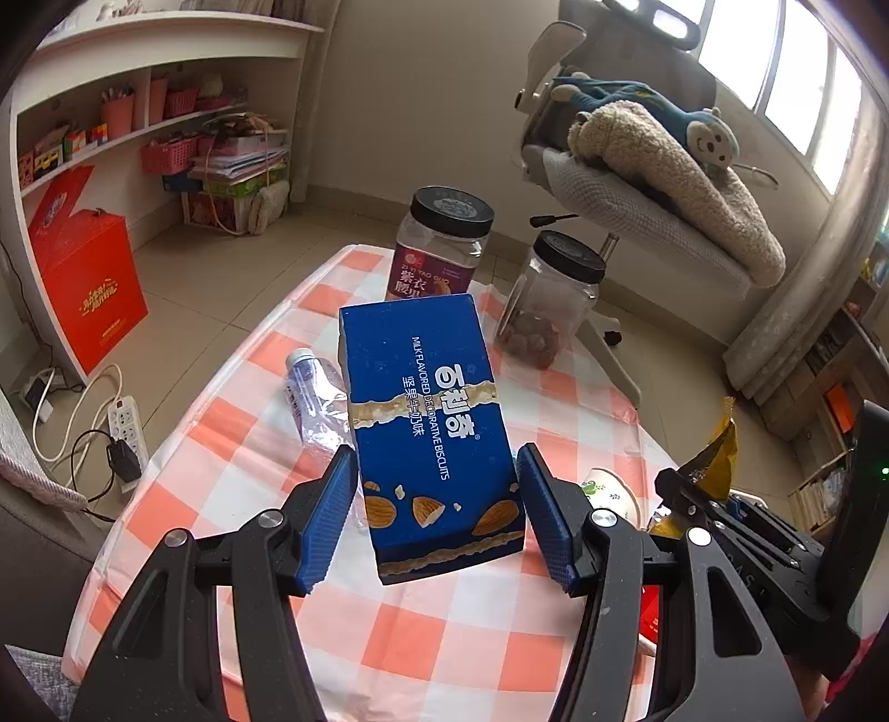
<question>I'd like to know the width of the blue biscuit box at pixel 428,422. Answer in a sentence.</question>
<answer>The width of the blue biscuit box at pixel 428,422 is 2.0 inches.</answer>
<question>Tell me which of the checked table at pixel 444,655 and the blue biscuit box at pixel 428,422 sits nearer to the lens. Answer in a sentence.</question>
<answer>Of the checked table at pixel 444,655 and the blue biscuit box at pixel 428,422, the one in front from the camera's view is the blue biscuit box.</answer>
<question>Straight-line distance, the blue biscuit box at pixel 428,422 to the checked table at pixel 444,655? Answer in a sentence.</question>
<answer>As the crow flies, the blue biscuit box at pixel 428,422 to the checked table at pixel 444,655 is 8.6 inches.</answer>
